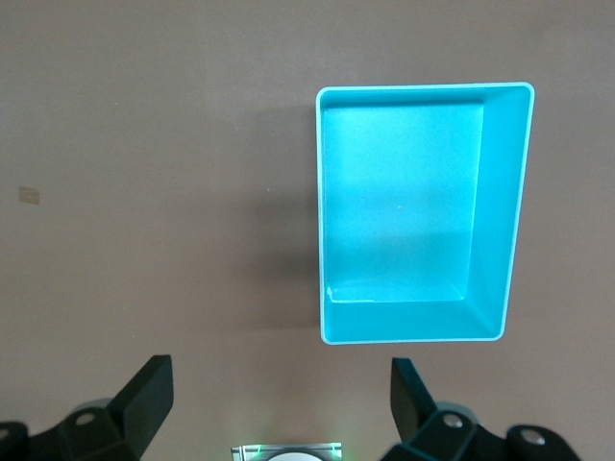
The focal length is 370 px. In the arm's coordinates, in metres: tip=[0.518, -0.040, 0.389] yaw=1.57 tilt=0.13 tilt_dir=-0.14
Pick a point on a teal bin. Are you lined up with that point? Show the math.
Teal bin: at (421, 163)
Where the gripper would land: (304, 209)
Error right in the picture: about 0.167 m
Error up in the picture: about 0.064 m
Picture right, in the arm's axes = (cos(yaw), sin(yaw)) = (cos(1.57), sin(1.57)) = (0.001, 1.000)
Picture up, in the arm's axes = (-sin(yaw), cos(yaw)) = (-1.000, 0.001)
Move = error right * picture right + error up * picture up = 0.167 * (0.001, 1.000) + 0.064 * (-1.000, 0.001) = (-0.064, 0.167) m
New position = tip + move = (0.518, -0.040) + (-0.064, 0.167) = (0.454, 0.127) m
Length of the move = sqrt((-0.064)^2 + 0.167^2) = 0.179 m
Lined up (within 0.02 m)? 0.179 >= 0.02, so no
